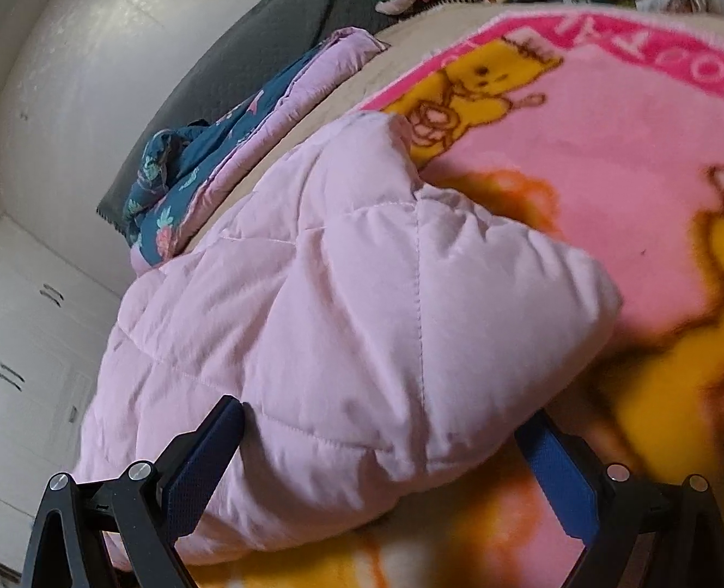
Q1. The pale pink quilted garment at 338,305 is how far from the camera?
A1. 0.104 metres or so.

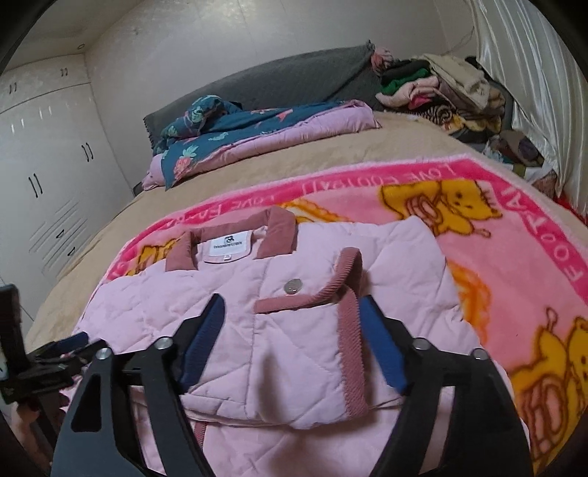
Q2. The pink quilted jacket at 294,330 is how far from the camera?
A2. 0.155 metres or so.

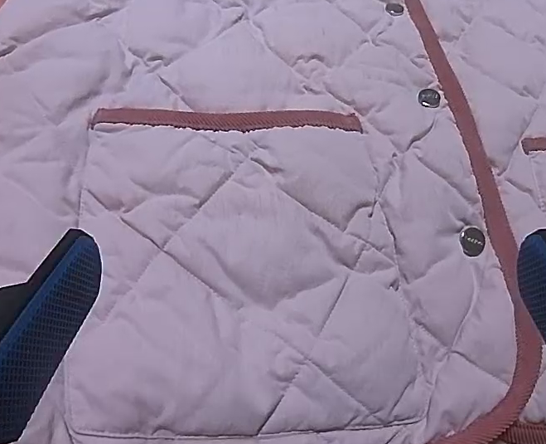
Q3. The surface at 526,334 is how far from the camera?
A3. 0.224 metres or so.

